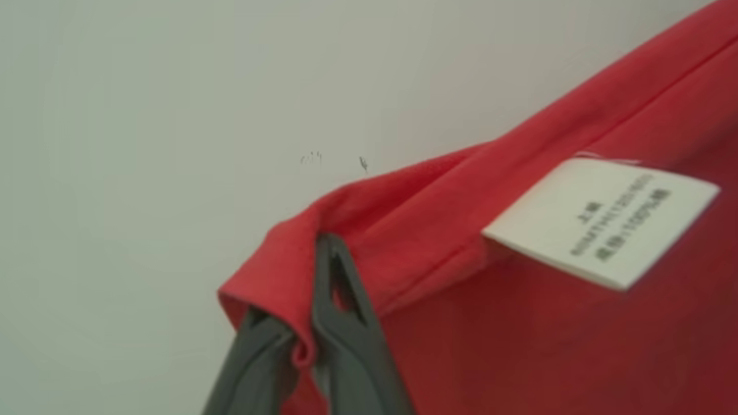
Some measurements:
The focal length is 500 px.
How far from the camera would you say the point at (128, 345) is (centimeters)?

Close to 27.7 centimeters.

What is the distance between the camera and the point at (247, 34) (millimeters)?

287 millimeters or so.

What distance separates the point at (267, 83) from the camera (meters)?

Looks like 0.294 meters.

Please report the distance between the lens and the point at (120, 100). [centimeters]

Approximately 26.4 centimeters.

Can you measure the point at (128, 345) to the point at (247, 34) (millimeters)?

Estimated: 197 millimeters.

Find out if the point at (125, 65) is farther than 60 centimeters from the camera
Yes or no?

no

